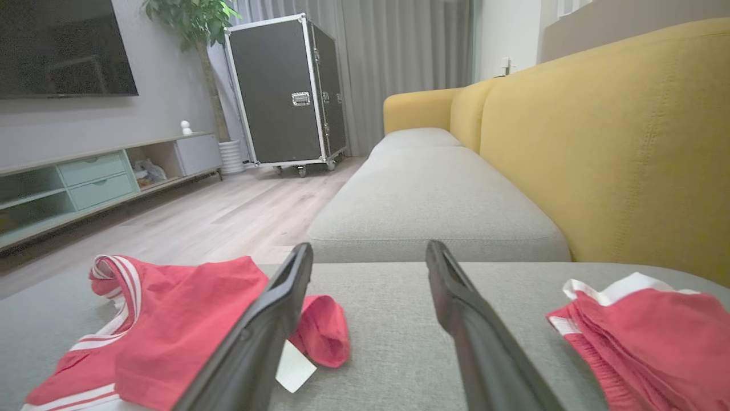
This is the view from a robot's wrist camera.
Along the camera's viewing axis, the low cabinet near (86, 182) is 1.69 metres out.
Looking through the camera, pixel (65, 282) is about 0.45 metres away.
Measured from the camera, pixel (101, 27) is 1.98 metres away.
